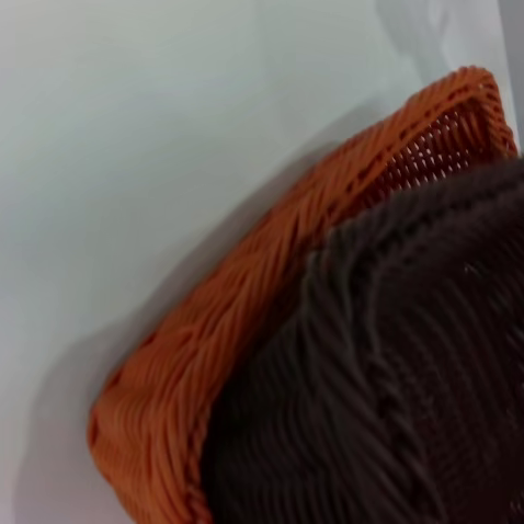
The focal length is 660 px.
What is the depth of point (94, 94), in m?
0.275
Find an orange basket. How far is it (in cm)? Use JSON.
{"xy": [226, 339], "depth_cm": 21.6}
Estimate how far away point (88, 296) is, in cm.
27.5
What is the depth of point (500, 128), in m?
0.362
